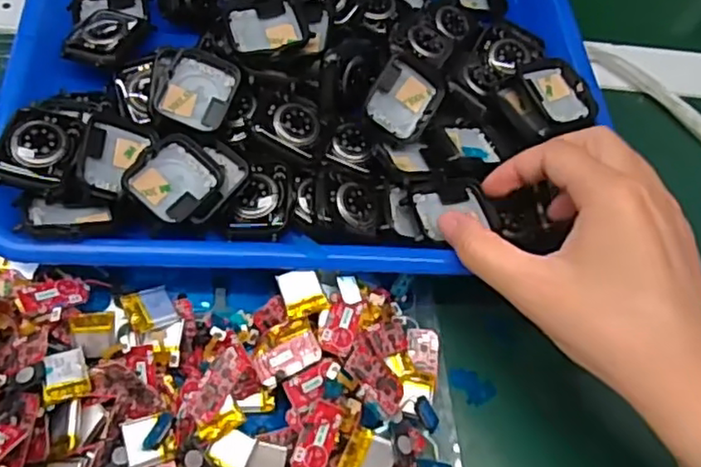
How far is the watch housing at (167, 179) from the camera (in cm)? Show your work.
Endpoints: (147, 148), (204, 211)
True span ≈ 4.0 cm
Apparent span = sqrt((204 - 147)^2 + (211 - 148)^2) = 85 px
Focal length ≈ 640 px
Distance from the camera = focal length * true span / apparent span = 640 * 4.0 / 85 = 30.1 cm
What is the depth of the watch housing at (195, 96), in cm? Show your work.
Endpoints: (153, 72), (232, 101)
True span ≈ 4.3 cm
Apparent span = sqrt((232 - 153)^2 + (101 - 72)^2) = 84 px
Distance from the camera = focal length * true span / apparent span = 640 * 4.3 / 84 = 32.8 cm
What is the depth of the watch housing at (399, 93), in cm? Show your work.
Endpoints: (424, 67), (381, 132)
True span ≈ 4.1 cm
Apparent span = sqrt((424 - 381)^2 + (132 - 67)^2) = 78 px
Distance from the camera = focal length * true span / apparent span = 640 * 4.1 / 78 = 33.6 cm
